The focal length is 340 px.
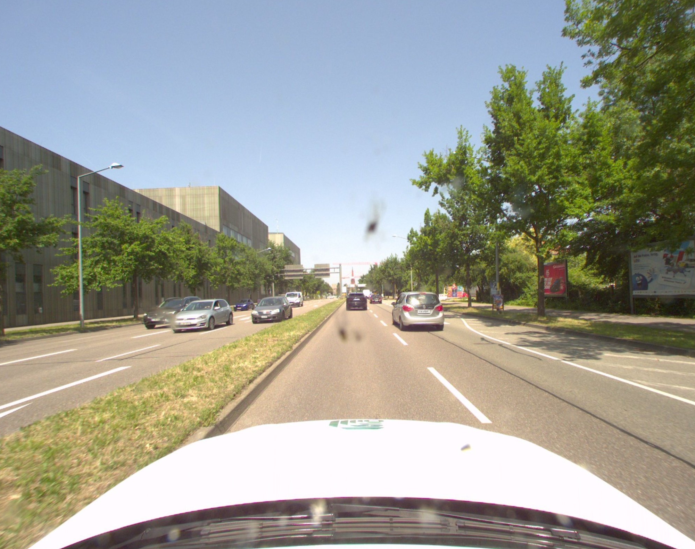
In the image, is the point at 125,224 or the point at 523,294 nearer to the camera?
the point at 125,224

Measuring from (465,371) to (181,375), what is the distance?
16.3 feet

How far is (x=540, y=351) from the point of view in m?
8.19

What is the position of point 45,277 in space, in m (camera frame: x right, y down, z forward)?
(-23.43, 0.31, 26.52)

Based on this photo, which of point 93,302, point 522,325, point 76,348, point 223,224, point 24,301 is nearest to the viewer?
point 76,348

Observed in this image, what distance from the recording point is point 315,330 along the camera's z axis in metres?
13.0

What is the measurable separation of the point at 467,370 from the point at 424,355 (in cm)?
164

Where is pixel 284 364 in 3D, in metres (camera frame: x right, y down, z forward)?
(-1.31, 1.86, 6.98)

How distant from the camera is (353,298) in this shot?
29.5m

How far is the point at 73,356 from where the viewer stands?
377 inches

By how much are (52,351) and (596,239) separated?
30.5m

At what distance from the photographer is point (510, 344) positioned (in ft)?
30.7

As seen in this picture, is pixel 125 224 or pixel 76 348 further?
pixel 125 224

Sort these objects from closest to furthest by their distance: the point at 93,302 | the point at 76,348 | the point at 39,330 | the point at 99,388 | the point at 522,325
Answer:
the point at 99,388 < the point at 76,348 < the point at 522,325 < the point at 39,330 < the point at 93,302

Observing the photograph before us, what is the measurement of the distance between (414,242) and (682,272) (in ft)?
72.1

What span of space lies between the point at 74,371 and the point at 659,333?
1574cm

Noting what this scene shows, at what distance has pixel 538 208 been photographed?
1518 cm

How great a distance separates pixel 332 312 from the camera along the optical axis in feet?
80.5

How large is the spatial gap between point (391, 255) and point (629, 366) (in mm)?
69001

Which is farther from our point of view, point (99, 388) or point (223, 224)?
point (223, 224)

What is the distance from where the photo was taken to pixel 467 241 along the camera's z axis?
23.9 metres

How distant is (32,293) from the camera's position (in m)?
25.2

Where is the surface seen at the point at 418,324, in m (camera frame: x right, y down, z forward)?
(2.66, 1.86, 12.45)
